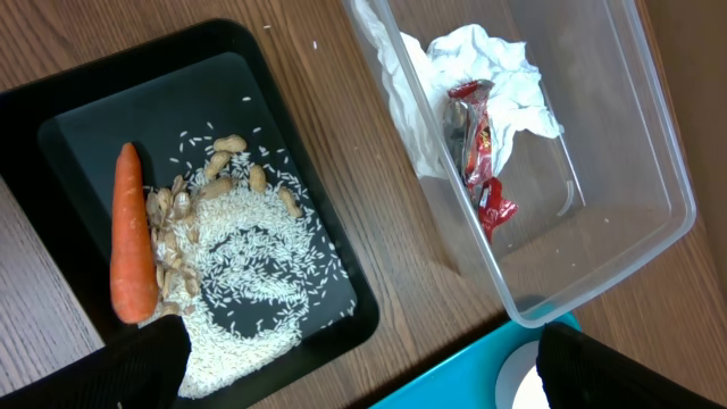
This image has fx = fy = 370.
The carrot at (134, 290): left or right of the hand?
left

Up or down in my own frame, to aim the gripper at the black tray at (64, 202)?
down

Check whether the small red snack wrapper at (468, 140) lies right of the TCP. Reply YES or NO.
YES

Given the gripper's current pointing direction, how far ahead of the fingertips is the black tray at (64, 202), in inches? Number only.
7.0

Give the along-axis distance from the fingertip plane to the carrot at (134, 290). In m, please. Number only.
0.143

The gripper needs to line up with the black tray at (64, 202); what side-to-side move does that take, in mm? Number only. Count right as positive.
-228

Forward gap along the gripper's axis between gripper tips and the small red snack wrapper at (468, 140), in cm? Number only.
21.9

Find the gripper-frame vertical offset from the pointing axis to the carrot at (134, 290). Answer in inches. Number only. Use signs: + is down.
4.0

